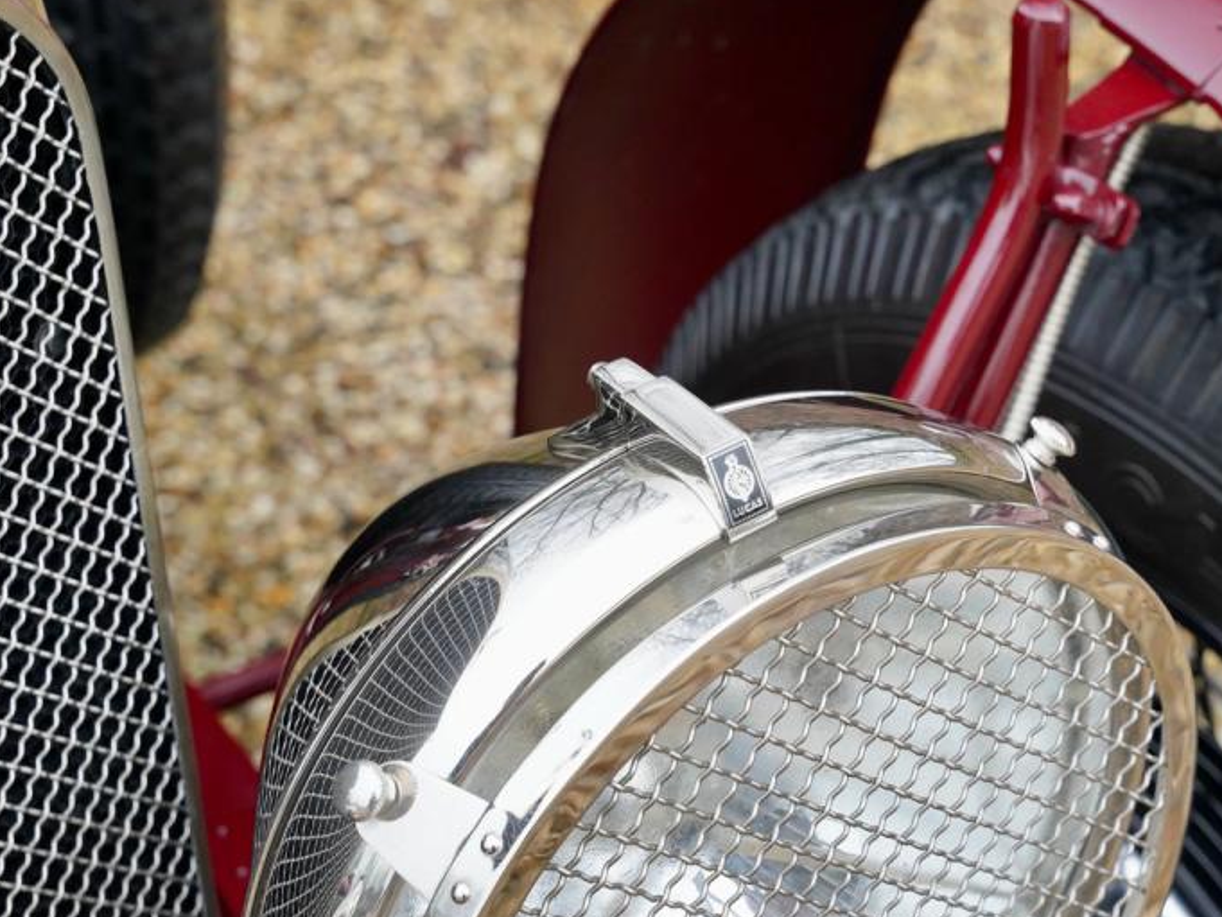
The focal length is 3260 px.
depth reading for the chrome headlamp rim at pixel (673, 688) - 0.914m
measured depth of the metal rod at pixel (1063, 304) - 1.157m
